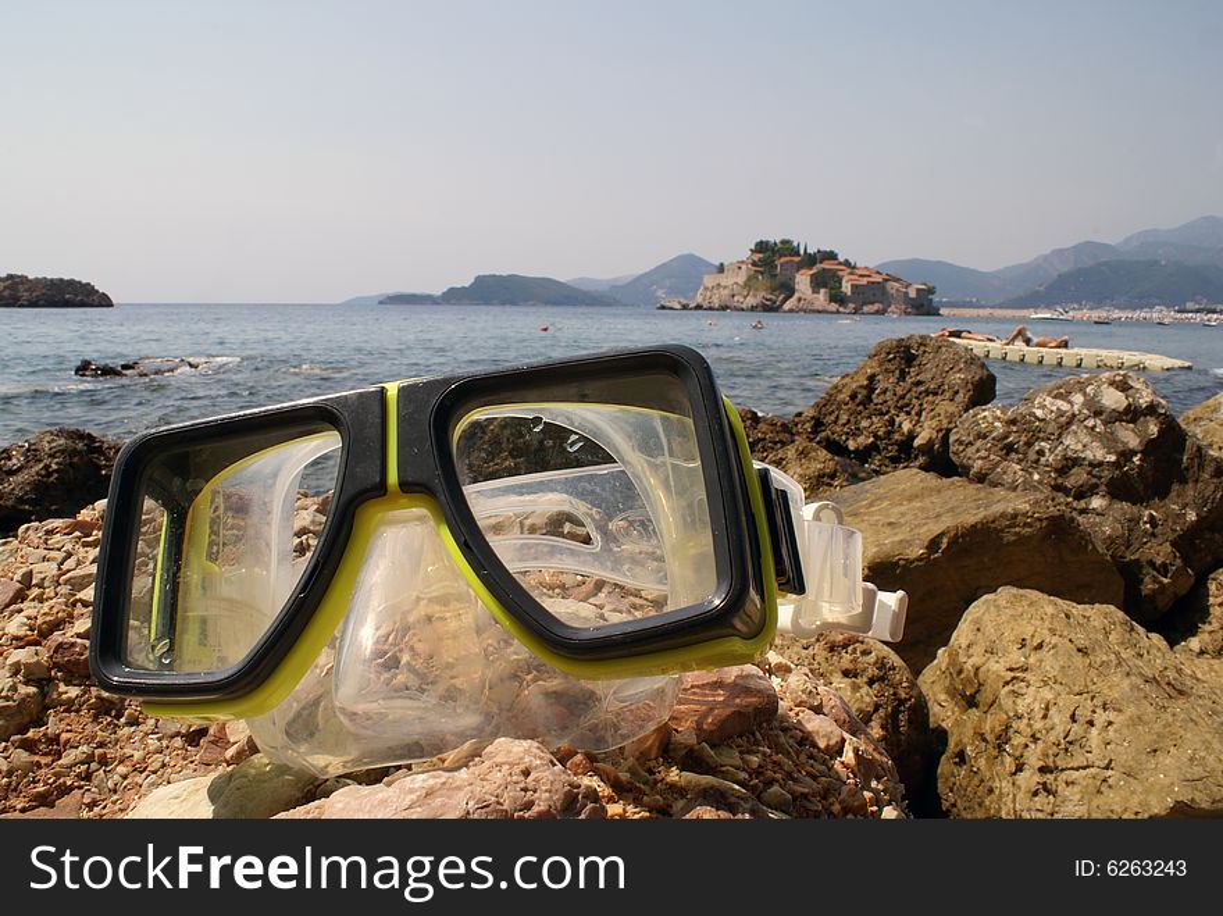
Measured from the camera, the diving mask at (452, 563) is 251 millimetres away.
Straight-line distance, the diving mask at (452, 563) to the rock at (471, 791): 55 millimetres.
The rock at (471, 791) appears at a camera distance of 221 millimetres.
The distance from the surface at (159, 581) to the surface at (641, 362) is 137 millimetres.
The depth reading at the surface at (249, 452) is 267 millimetres.
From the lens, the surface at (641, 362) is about 239 millimetres away.
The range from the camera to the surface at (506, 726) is 254 millimetres.
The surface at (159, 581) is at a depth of 266 millimetres.
